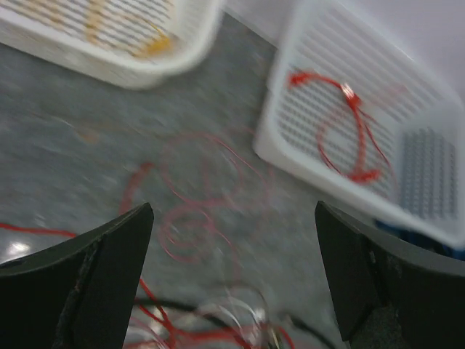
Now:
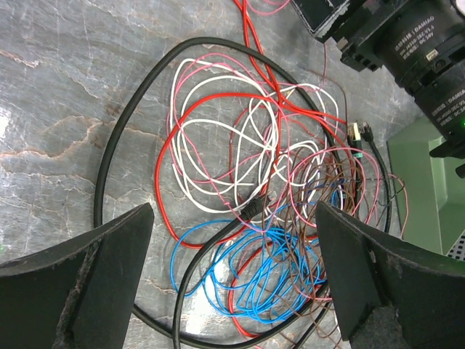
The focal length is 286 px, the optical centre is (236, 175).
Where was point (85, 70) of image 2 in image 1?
out of view
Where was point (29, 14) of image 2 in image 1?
out of view
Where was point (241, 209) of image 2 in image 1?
out of view
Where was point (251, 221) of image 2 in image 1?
out of view
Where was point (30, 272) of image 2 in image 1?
on the gripper
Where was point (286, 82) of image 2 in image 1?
[184, 310]
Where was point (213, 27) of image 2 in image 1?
hidden
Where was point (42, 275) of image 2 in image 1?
on the gripper
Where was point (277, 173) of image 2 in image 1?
out of view
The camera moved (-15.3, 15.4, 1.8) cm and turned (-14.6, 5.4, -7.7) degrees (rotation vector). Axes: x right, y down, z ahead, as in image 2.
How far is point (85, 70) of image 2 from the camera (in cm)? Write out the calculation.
Same point in image 1: out of view, so can't triangulate
Estimated depth ≈ 20.1 cm
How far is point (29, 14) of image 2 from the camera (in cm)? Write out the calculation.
Same point in image 1: out of view, so can't triangulate
Estimated depth ≈ 18.2 cm
